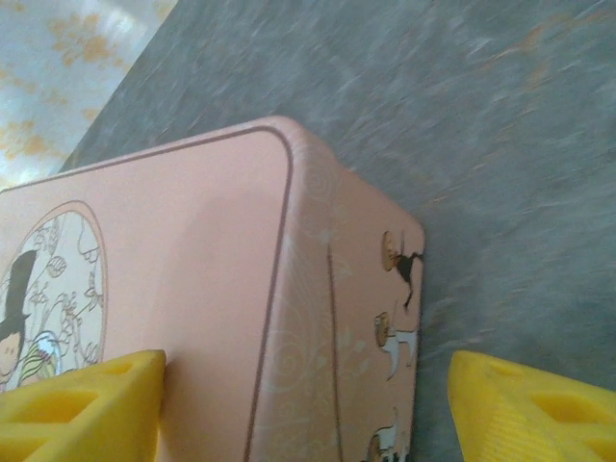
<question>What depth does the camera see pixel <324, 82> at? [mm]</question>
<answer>202mm.</answer>
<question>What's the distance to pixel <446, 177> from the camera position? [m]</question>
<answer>Roughly 0.152m from the viewpoint.</answer>
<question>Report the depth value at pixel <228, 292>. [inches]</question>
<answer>The camera is 3.4in from pixel <228, 292>.</answer>
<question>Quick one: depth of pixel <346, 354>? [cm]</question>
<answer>It's about 9.5cm away.</answer>
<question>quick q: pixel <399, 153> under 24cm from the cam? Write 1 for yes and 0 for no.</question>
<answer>1</answer>
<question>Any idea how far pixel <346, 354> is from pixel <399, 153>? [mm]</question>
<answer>Close to 101mm.</answer>
